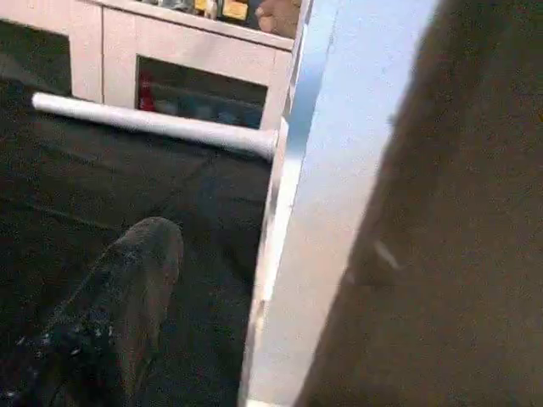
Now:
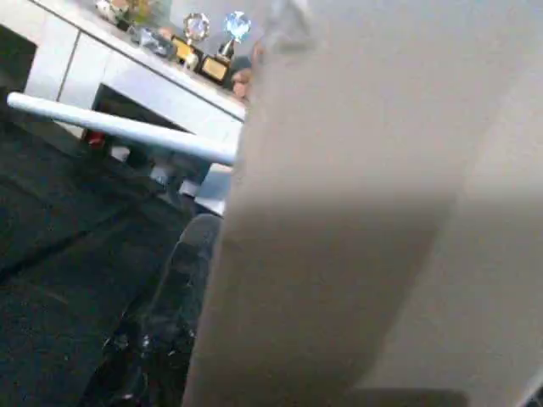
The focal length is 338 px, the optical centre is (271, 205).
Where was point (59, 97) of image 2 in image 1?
[103, 81]
